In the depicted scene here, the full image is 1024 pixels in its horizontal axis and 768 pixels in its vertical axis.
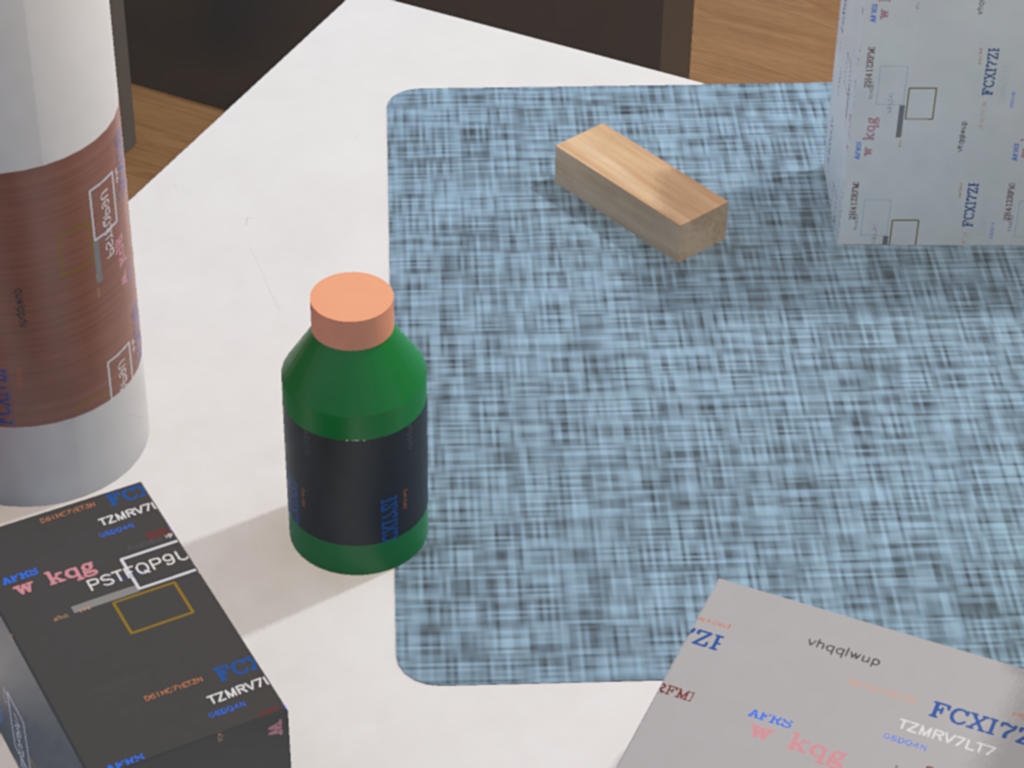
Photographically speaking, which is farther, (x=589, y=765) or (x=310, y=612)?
(x=310, y=612)

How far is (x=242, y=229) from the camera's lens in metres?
1.15

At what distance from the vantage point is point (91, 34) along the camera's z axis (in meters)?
0.90

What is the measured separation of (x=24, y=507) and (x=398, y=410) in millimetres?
169

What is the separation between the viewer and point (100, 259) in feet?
3.13

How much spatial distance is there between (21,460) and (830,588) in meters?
0.31

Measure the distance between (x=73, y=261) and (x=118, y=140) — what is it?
0.155 feet

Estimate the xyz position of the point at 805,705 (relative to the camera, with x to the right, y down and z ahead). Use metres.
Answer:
(0.096, 0.105, 0.846)

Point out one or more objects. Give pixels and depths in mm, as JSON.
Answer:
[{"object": "bottle", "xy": [355, 431], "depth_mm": 931}]

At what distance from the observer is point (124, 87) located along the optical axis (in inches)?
96.79

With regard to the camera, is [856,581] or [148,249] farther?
[148,249]

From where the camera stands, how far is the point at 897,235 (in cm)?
114.3

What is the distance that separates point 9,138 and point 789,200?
406mm

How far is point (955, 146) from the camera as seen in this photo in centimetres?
111.4

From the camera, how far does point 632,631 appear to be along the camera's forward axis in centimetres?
95.4

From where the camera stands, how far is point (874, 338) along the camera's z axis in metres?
1.09

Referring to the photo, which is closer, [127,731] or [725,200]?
[127,731]

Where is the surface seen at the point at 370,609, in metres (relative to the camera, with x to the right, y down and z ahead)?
(-0.053, 0.084, 0.962)
